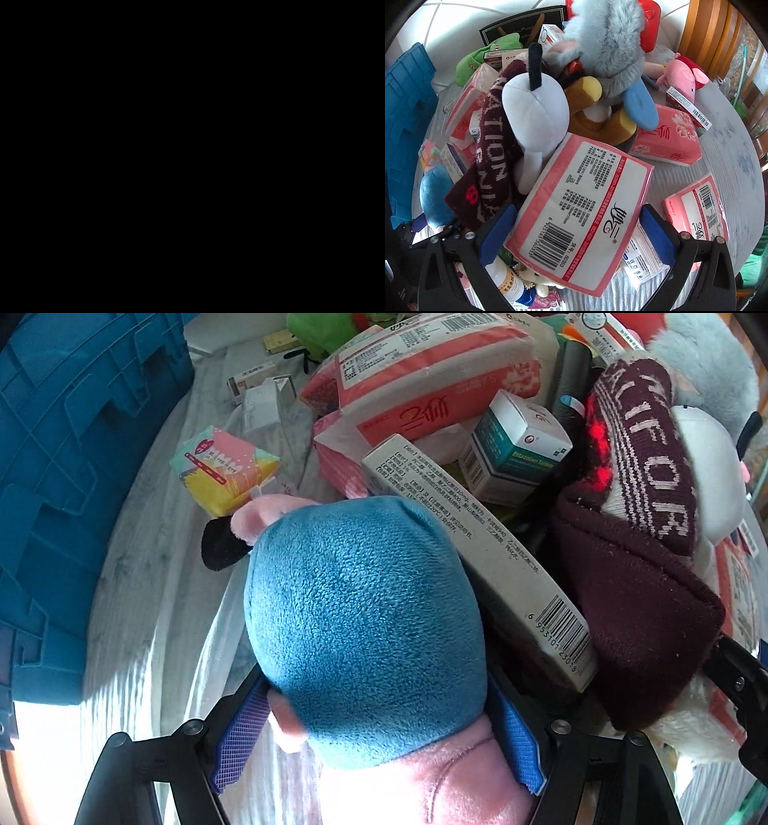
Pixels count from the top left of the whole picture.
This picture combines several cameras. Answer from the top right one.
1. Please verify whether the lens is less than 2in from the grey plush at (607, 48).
No.
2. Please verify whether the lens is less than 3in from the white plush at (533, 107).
No.
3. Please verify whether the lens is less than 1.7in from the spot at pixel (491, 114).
No.
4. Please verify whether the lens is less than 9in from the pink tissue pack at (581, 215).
Yes.
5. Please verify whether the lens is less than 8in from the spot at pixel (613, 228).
Yes.
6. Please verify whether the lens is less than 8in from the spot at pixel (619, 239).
Yes.
